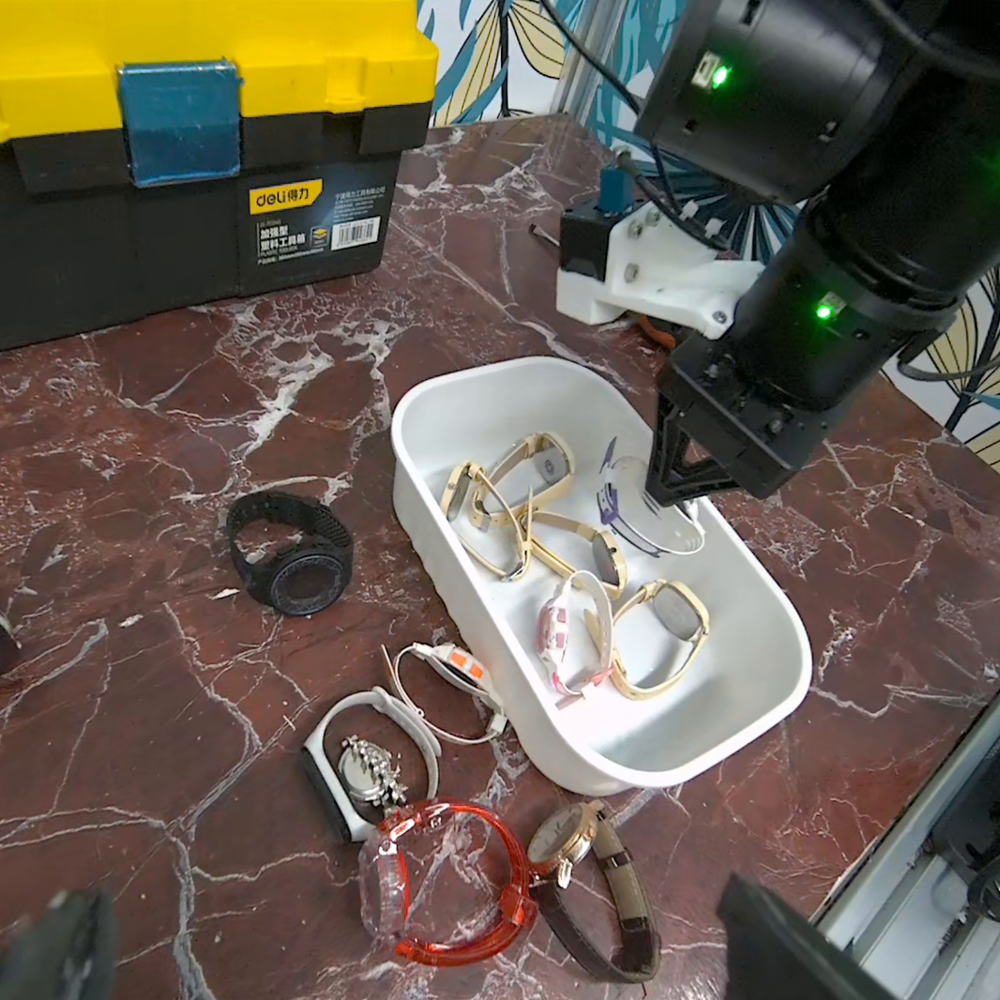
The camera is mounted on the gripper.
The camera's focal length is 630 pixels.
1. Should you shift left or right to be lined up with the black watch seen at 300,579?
left
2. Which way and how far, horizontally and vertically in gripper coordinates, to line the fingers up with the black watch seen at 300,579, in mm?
60 millimetres left and 73 millimetres down
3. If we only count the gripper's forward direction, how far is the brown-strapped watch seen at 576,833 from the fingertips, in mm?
138 millimetres
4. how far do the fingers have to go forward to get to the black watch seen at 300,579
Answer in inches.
9.0 inches
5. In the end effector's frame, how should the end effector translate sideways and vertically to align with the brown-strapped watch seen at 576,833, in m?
0.073 metres right and 0.145 metres down
